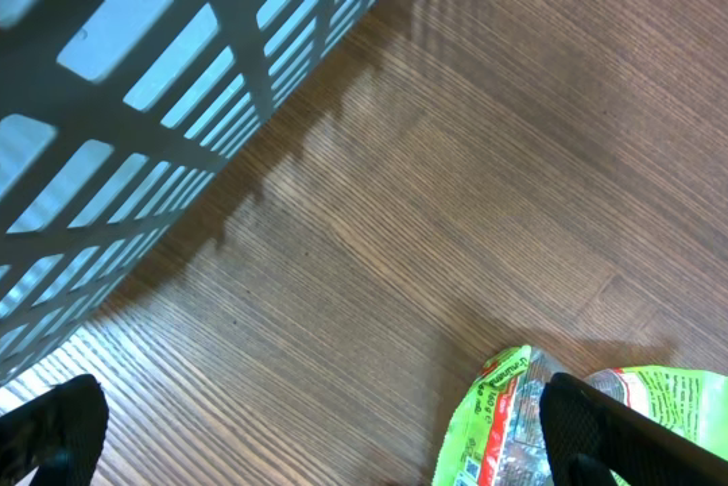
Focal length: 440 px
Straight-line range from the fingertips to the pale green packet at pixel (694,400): 11.4 inches.
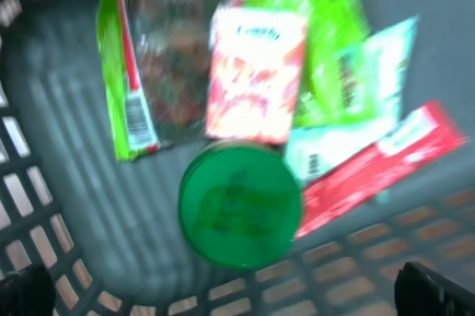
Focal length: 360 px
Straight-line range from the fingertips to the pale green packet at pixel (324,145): 6.5 inches.
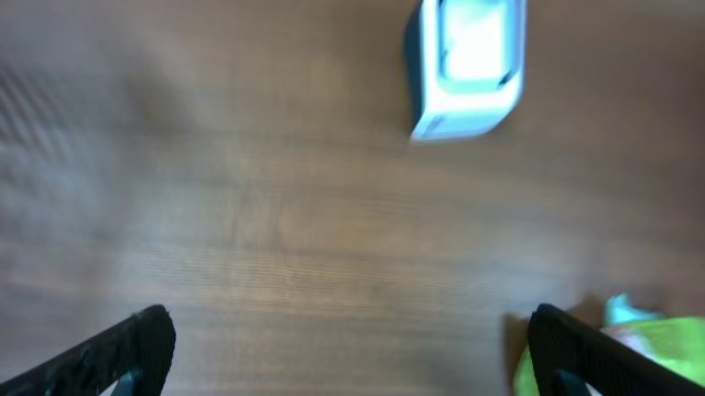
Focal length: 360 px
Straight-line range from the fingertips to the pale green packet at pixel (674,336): 15.4 inches.
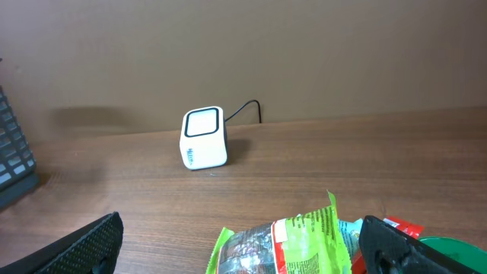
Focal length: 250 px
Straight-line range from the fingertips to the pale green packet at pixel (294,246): 6.2 inches.
